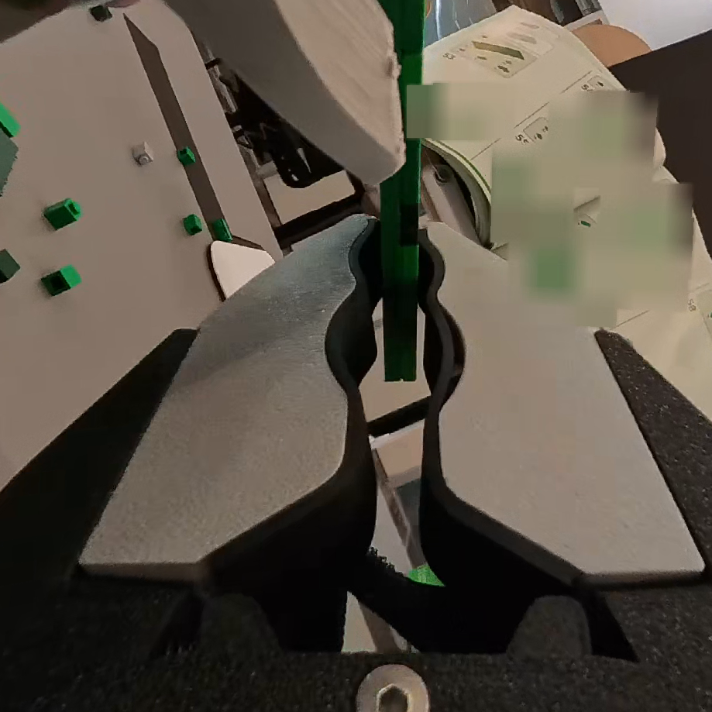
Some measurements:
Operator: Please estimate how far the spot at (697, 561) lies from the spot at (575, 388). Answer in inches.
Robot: About 1.0 in, straight-line.
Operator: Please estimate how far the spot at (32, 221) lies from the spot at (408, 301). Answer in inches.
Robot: About 7.5 in, straight-line.
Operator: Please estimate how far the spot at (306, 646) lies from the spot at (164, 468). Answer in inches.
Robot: About 10.6 in, straight-line.
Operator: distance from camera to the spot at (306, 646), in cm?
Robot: Close to 31.8 cm.
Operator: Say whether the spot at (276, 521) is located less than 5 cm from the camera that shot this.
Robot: No
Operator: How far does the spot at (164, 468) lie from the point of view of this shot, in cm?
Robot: 7.7 cm from the camera.
